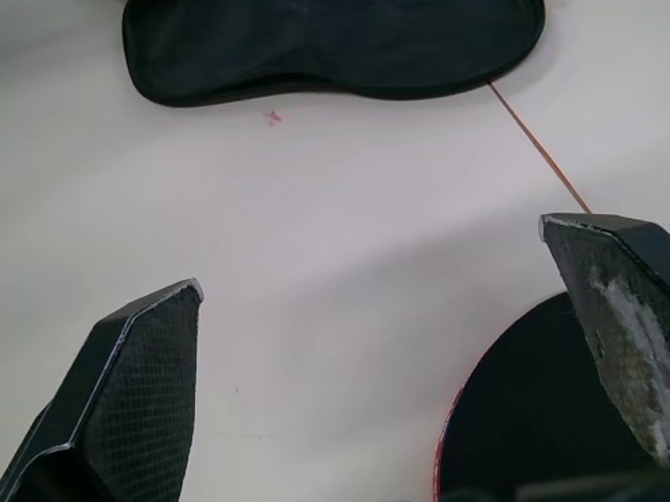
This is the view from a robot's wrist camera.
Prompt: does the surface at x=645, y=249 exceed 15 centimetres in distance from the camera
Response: no

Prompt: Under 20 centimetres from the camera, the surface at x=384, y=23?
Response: no

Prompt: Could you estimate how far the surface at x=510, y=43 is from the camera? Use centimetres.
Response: roughly 34.2 centimetres

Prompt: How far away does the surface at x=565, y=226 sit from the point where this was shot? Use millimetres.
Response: roughly 93 millimetres

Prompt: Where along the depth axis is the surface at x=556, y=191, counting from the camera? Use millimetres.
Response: roughly 289 millimetres

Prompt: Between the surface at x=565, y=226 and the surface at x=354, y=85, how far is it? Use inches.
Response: roughly 9.2 inches

